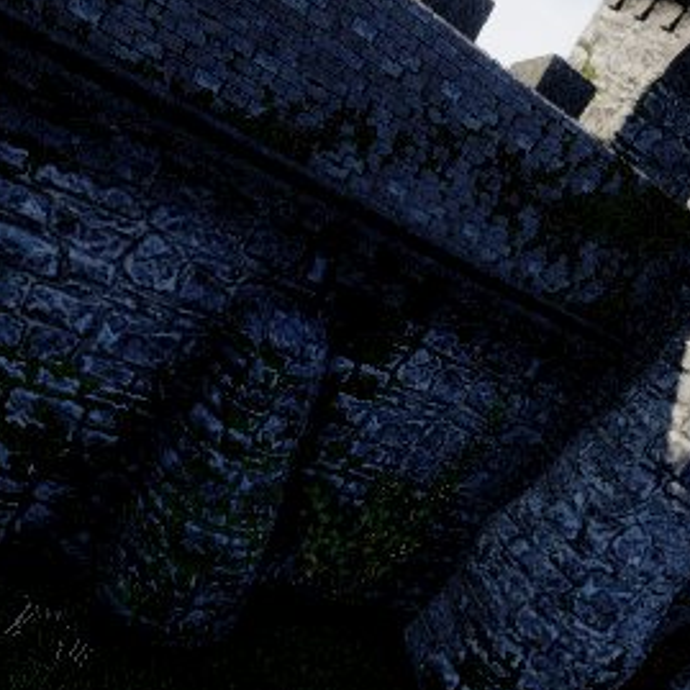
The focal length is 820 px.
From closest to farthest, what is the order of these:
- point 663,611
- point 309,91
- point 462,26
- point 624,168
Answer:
1. point 309,91
2. point 624,168
3. point 663,611
4. point 462,26

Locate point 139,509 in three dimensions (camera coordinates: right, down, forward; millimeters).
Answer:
(-3322, 2760, 13431)

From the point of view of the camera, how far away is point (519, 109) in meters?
12.8

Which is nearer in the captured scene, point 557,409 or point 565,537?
point 565,537

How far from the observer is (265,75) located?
11512 millimetres

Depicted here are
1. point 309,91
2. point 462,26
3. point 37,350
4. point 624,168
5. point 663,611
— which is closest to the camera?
point 309,91

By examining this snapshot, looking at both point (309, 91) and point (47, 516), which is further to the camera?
point (47, 516)

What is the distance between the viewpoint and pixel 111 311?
12811 millimetres

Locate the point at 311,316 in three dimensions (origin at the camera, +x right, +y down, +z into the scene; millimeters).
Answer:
(-507, -324, 13920)

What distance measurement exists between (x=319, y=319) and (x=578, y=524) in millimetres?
5921

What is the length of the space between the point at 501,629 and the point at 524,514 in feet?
7.61

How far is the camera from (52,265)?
1224 cm

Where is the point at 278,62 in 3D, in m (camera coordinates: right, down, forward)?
(-0.78, -3.37, 11.49)

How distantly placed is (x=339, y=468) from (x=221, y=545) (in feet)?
10.6

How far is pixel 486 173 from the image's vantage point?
13150 millimetres

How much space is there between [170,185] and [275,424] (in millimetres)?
3742

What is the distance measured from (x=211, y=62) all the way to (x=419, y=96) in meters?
2.85

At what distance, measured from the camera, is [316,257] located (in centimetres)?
1347

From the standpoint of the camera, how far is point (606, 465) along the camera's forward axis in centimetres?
1464

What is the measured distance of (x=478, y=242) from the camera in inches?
538

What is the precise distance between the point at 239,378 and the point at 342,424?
272 centimetres

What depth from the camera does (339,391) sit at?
48.5ft

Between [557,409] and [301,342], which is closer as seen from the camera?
[301,342]
